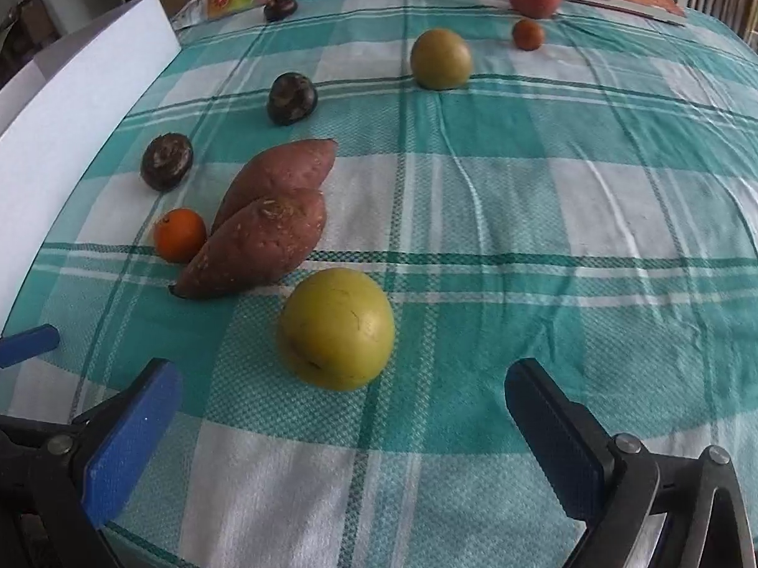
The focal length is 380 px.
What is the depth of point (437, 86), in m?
0.27
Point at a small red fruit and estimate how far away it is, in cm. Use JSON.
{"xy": [527, 35], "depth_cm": 28.4}
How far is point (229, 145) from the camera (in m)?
0.28
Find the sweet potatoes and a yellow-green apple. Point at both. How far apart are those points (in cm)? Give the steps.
Sweet potatoes: at (261, 243), depth ~ 17.6 cm
Yellow-green apple: at (337, 328), depth ~ 13.5 cm
Gap across the image ~ 4.7 cm
Depth gap = 17.6 - 13.5 = 4.1 cm
Straight-line distance = sqrt(gap across the image**2 + depth gap**2) = sqrt(4.7**2 + 4.1**2) = 6.2 cm
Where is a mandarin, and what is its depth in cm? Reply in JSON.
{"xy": [178, 235], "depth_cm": 21.1}
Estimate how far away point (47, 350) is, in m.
0.20
